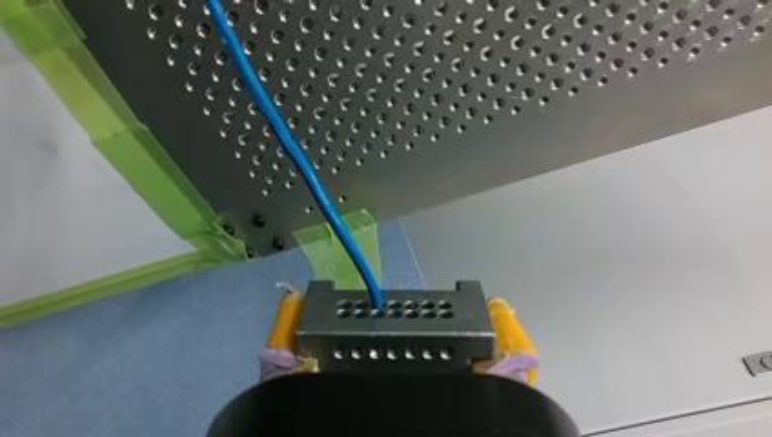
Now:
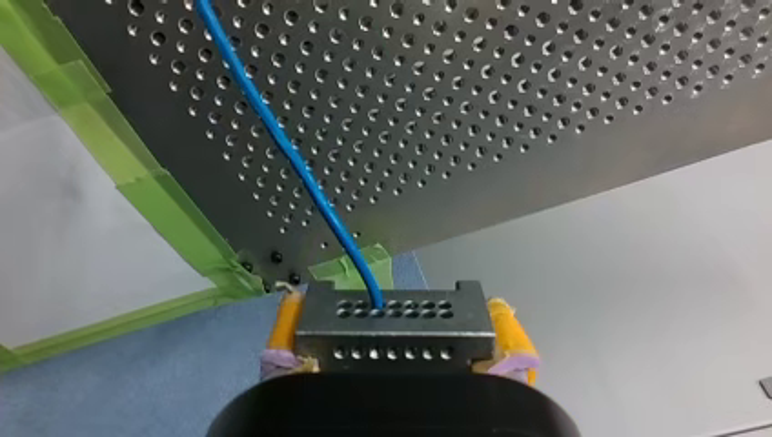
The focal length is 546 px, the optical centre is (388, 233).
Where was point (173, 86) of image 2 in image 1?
[151, 33]
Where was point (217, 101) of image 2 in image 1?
[197, 50]
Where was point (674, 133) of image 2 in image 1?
[669, 98]
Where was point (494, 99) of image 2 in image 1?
[486, 56]
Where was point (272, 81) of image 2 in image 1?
[254, 29]
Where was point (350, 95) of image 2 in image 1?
[337, 48]
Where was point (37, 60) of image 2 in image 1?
out of view
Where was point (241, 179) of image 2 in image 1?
[222, 136]
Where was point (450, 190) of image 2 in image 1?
[439, 153]
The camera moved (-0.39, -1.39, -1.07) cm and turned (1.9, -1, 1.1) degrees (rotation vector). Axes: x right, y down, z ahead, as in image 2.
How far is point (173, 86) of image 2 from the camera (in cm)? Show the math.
In image 1: (151, 33)
Lens distortion: small
Corrected for the turn = (151, 33) rotated by (-1.9, 1, -1.1) degrees = (161, 59)
Disparity in y = 59 - 86 = -27 px
Pixels from centre = 59 - 233 = -174 px
Depth = (focal length * move down - pixels from centre * move ahead) / disparity = (546 * (-1.39) - (-174) * (-1.07)) / (-27) = (-758.94 - 186.18) / (-27) = -945.12 / (-27) = 35.0 cm
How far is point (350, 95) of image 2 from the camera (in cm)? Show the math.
In image 1: (337, 48)
Lens distortion: small
Corrected for the turn = (337, 48) rotated by (-1.9, 1, -1.1) degrees = (344, 69)
Disparity in y = 69 - 95 = -26 px
Pixels from centre = 69 - 233 = -164 px
Depth = (focal length * move down - pixels from centre * move ahead) / disparity = (546 * (-1.39) - (-164) * (-1.07)) / (-26) = (-758.94 - 175.48) / (-26) = -934.42 / (-26) = 35.9 cm
